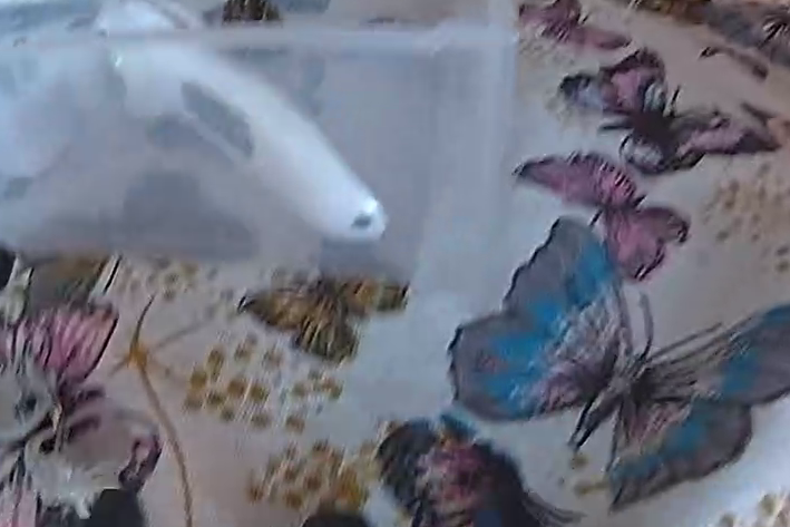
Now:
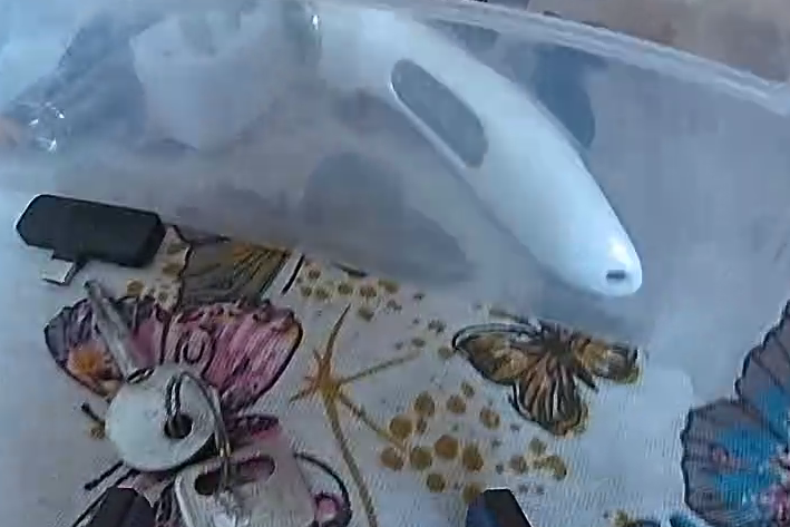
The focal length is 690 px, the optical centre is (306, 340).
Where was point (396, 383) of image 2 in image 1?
[193, 344]
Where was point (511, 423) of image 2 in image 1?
[292, 360]
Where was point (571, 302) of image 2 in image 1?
[342, 255]
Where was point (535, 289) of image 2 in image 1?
[313, 250]
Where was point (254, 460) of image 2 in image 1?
[83, 422]
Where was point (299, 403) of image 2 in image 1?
[118, 373]
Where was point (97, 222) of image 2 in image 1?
out of view
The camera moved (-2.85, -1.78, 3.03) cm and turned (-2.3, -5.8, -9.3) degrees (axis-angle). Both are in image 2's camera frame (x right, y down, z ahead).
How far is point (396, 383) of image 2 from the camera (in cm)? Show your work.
Same point in image 1: (193, 344)
Lens distortion: small
Corrected for the turn = (193, 344) rotated by (2.3, 5.8, 9.3) degrees = (266, 304)
Disparity in x = 266 − 396 = -130 px
Pixels from centre = 266 − 306 = -40 px
Depth = (focal length × move right − pixels from centre × move ahead) ÷ disparity = (690 × (-2.85) − (-40) × 3.03) ÷ (-130) = (-1966.5 − (-121.2)) ÷ (-130) = -1845.3 ÷ (-130) = 14.2 cm
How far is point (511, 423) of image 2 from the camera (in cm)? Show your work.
Same point in image 1: (292, 360)
Lens distortion: small
Corrected for the turn = (292, 360) rotated by (2.3, 5.8, 9.3) degrees = (361, 336)
Disparity in x = 361 − 511 = -150 px
Pixels from centre = 361 − 306 = 55 px
Depth = (focal length × move right − pixels from centre × move ahead) ÷ disparity = (690 × (-2.85) − 55 × 3.03) ÷ (-150) = (-1966.5 − 166.65) ÷ (-150) = -2133.15 ÷ (-150) = 14.2 cm
